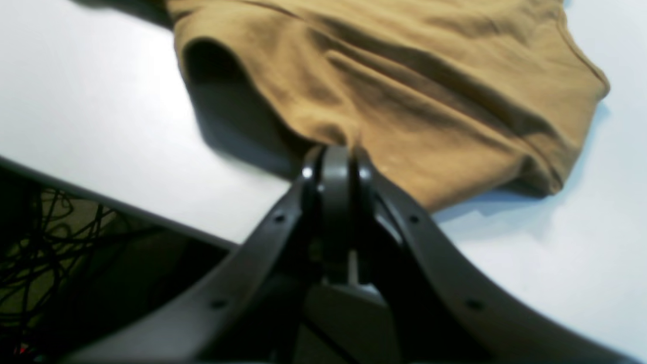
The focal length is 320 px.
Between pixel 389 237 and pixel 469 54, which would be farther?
pixel 469 54

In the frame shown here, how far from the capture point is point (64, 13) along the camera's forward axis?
16.0 centimetres

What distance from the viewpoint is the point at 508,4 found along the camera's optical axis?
23.0 cm

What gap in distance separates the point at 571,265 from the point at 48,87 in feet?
0.827

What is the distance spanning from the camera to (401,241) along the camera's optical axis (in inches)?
2.98

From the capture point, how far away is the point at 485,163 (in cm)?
14.3

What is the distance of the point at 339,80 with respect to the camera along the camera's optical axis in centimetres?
15.1

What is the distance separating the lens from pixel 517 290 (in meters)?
0.139

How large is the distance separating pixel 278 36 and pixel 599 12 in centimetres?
31.3

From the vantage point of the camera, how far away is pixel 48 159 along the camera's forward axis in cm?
12.8

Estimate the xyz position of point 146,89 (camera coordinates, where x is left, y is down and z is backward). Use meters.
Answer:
(0.079, -0.042, -0.151)

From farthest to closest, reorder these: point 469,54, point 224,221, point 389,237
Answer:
point 469,54 → point 224,221 → point 389,237

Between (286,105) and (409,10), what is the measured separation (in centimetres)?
13.5

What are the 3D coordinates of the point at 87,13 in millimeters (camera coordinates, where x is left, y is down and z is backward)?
(113, -81, -163)

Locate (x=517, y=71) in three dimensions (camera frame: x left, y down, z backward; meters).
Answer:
(-0.126, -0.072, -0.203)

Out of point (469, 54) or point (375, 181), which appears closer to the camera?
point (375, 181)

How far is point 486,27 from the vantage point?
217mm

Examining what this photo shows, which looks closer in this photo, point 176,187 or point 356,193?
point 356,193

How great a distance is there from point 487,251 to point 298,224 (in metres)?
0.105

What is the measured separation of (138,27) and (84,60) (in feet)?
0.100

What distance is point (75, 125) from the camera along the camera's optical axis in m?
0.136

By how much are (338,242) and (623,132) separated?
9.35 inches

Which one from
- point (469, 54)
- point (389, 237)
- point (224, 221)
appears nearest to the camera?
point (389, 237)
